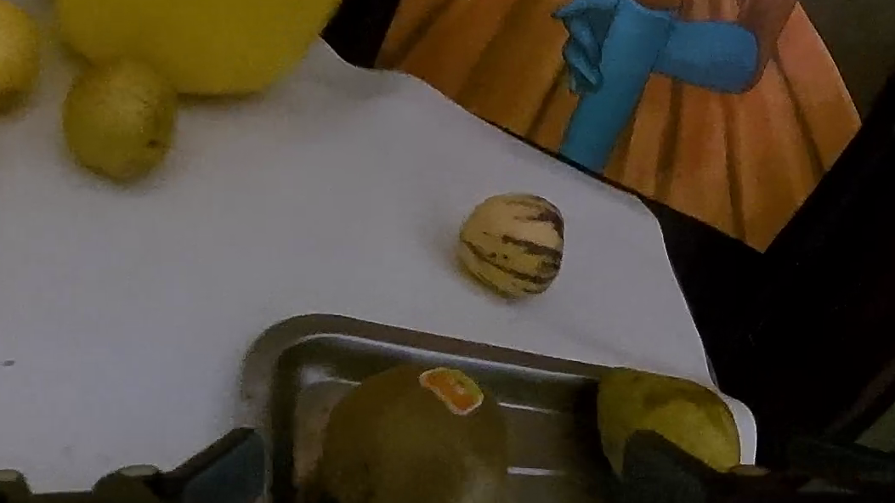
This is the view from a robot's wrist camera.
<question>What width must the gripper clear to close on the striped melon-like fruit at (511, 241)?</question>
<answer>Roughly 0.051 m.</answer>
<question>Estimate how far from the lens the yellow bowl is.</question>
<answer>Roughly 0.281 m.</answer>
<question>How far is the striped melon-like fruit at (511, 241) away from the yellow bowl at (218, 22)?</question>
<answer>Roughly 0.182 m.</answer>
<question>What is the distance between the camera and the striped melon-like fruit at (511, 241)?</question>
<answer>Roughly 0.294 m.</answer>
